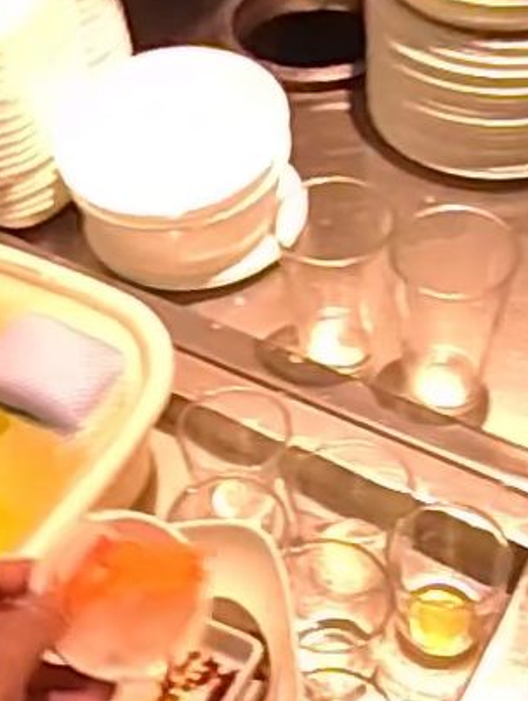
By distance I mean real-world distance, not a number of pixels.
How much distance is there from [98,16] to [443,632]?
64.6 cm

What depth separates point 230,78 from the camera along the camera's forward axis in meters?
0.907

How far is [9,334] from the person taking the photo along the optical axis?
2.402ft

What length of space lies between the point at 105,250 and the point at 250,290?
0.132m

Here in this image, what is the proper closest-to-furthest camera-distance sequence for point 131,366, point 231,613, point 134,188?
point 231,613, point 131,366, point 134,188

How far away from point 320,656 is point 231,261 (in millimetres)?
372

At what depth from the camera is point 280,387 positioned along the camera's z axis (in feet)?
2.536

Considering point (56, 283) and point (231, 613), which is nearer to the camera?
point (231, 613)

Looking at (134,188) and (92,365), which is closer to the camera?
(92,365)

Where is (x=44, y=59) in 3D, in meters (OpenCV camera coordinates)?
(-0.175, -0.230, 0.846)

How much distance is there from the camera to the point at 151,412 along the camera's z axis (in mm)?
678

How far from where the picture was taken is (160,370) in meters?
0.696

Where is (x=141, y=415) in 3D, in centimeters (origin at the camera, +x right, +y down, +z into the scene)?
(-8.1, 4.4, 67.5)

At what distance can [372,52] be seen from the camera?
0.960m

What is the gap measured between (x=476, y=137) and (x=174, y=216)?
0.296 m

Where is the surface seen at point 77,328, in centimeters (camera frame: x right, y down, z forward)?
(-13.2, -1.4, 72.6)

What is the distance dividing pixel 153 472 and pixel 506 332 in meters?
0.302

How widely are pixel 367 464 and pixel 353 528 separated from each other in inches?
2.01

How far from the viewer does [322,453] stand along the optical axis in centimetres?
72.3

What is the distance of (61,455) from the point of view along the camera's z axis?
67.1 cm

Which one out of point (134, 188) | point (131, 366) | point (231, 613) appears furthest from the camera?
point (134, 188)

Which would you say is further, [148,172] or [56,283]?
[148,172]

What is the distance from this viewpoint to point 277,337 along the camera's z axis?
0.825 meters
